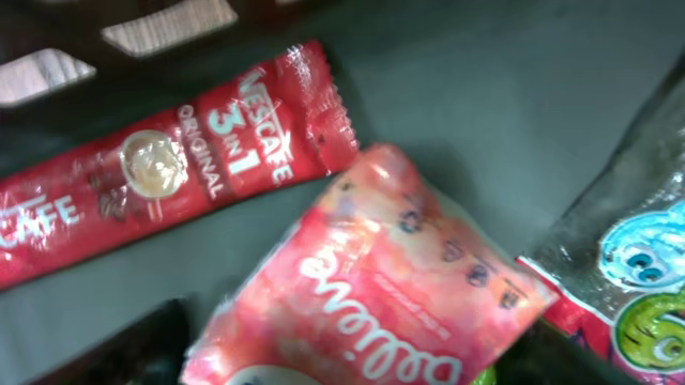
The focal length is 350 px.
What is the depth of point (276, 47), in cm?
9.4
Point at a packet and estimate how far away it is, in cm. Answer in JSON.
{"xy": [258, 138], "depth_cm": 9.1}
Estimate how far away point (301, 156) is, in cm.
9.2
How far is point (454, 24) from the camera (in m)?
0.094
